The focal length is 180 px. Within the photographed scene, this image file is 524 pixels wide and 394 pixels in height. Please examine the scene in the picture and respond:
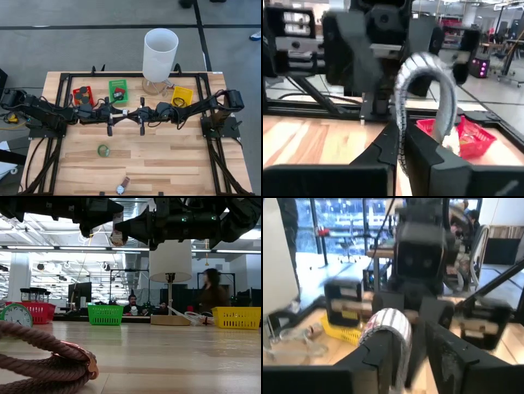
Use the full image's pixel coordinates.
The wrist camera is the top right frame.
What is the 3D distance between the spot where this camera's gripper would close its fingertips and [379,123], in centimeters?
42.7

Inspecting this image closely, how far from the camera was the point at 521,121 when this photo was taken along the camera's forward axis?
8.657 feet

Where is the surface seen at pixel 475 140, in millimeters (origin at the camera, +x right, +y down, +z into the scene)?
(191, 99, 423)

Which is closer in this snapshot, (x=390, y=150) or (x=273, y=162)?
(x=390, y=150)

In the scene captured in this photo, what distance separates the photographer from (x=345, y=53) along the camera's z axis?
13.8 cm

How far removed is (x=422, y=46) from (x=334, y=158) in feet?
1.086

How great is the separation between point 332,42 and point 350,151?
0.319 meters

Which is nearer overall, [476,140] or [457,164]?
[457,164]

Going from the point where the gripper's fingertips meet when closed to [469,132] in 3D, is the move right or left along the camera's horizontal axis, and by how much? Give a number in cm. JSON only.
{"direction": "right", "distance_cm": 17.5}

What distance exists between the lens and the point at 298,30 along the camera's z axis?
0.144 m

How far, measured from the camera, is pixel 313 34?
0.148 meters

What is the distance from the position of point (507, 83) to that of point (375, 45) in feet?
16.796

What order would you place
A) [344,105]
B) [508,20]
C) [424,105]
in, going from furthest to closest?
[508,20] > [424,105] > [344,105]

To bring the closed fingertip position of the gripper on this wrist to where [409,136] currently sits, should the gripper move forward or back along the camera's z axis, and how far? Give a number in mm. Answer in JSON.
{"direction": "back", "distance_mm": 23}

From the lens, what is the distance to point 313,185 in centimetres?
3.6

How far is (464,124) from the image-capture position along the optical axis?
425mm

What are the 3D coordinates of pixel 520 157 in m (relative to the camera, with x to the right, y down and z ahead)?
(0.310, 0.146, 0.445)

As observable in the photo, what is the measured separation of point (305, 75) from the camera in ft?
0.522

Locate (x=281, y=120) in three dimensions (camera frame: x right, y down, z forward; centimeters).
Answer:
(-32.2, 6.3, 49.0)

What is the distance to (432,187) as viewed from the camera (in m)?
0.058

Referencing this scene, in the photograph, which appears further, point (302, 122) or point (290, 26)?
point (302, 122)

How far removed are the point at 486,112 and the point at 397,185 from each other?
0.432 m

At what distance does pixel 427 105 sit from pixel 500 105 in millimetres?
2987

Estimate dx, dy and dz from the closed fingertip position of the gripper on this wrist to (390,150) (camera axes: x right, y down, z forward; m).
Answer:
(-0.006, 0.001, -0.041)

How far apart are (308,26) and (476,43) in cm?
15.0

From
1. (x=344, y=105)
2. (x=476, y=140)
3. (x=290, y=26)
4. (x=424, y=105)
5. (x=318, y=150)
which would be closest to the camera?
(x=290, y=26)

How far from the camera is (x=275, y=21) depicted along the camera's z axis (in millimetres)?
137
